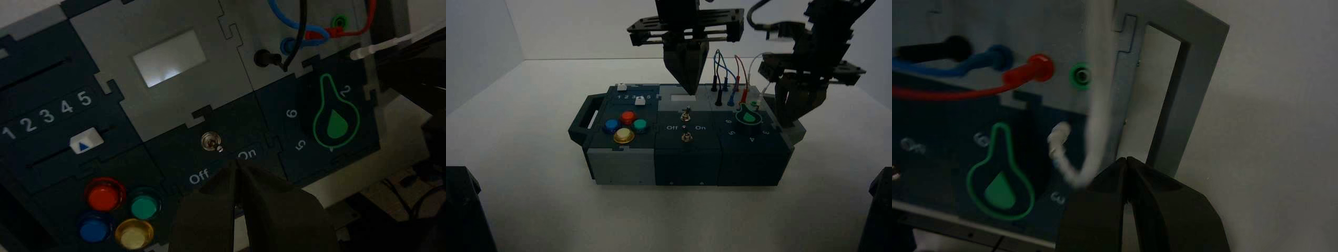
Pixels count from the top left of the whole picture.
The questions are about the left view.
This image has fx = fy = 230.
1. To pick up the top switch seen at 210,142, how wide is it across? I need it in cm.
1.7 centimeters wide.
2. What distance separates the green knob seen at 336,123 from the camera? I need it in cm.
The camera is 17.8 centimeters from the green knob seen at 336,123.
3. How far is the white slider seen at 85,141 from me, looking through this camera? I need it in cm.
Roughly 15.8 centimeters.
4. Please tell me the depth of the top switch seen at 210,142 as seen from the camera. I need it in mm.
Somewhere near 186 millimeters.
